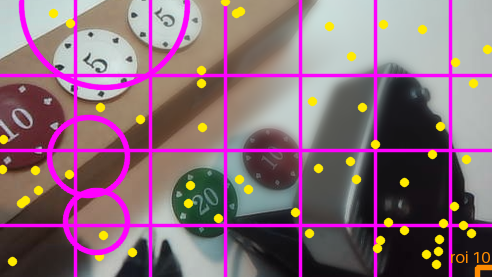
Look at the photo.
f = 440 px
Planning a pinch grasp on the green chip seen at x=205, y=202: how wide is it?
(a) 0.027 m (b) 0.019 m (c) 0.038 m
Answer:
c
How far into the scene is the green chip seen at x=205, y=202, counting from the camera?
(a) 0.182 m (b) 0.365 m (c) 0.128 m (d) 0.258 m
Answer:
d
